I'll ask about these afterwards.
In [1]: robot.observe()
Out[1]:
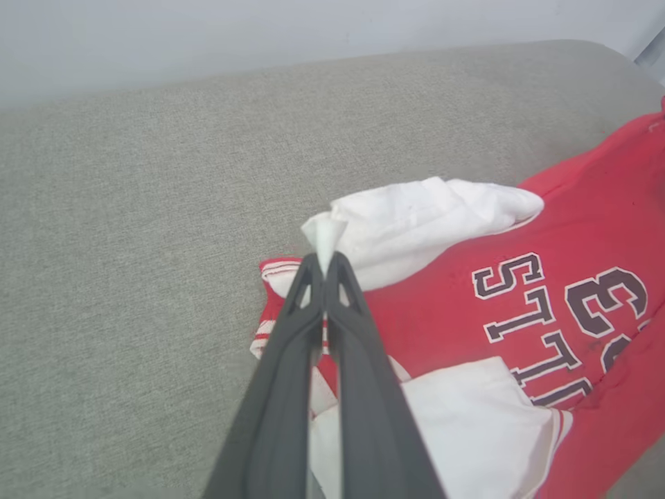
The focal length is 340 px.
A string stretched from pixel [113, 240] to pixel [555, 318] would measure 331 millimeters.
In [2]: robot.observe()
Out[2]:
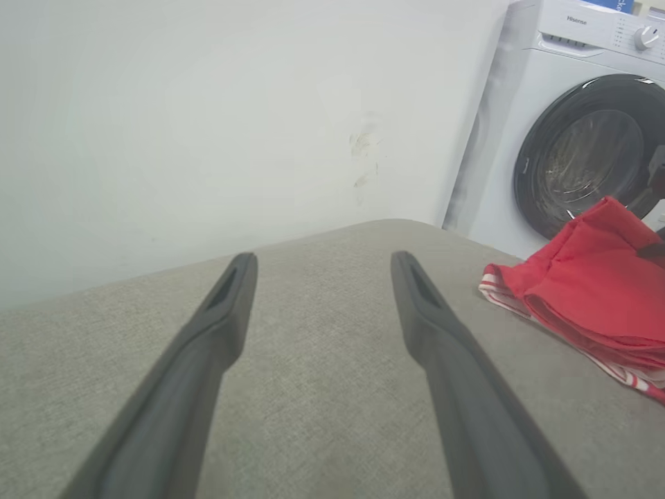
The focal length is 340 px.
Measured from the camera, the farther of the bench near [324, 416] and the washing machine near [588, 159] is the washing machine.
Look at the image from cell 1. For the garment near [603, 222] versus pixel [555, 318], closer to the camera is pixel [555, 318].
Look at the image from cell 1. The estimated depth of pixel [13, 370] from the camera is 196 millimeters.
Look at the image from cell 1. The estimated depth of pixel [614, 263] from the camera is 287 millimeters.
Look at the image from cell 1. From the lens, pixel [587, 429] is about 217 millimeters away.
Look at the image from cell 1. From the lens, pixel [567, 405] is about 231 millimeters away.
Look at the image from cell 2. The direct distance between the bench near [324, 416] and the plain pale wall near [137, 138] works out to 391 millimeters.
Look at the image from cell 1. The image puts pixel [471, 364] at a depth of 222 millimeters.
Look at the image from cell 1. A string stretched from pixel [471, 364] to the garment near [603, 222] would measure 207 millimeters.
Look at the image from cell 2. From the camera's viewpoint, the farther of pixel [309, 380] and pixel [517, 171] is pixel [517, 171].
